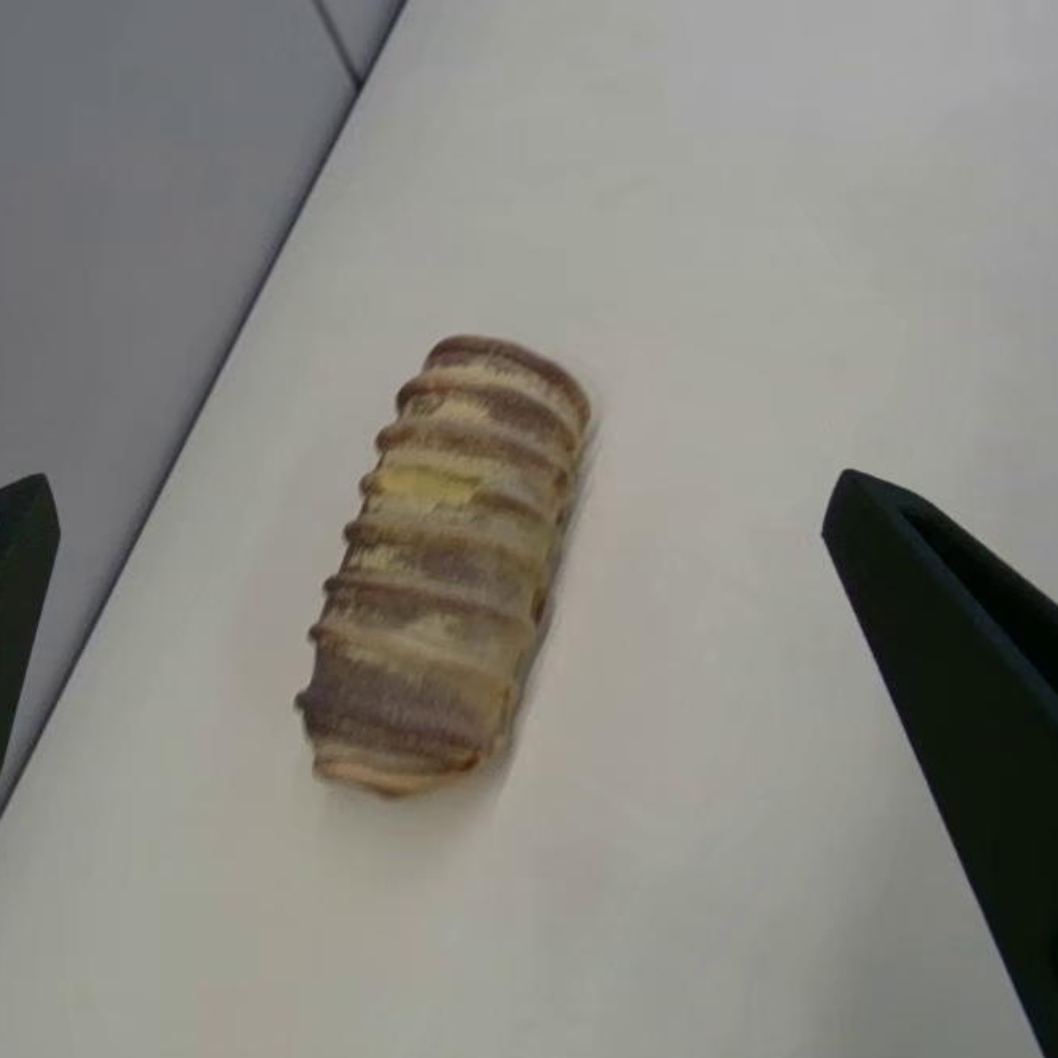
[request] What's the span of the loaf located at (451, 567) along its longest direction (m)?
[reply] 0.146
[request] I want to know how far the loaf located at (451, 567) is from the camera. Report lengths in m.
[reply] 0.304
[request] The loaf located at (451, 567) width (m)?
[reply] 0.068
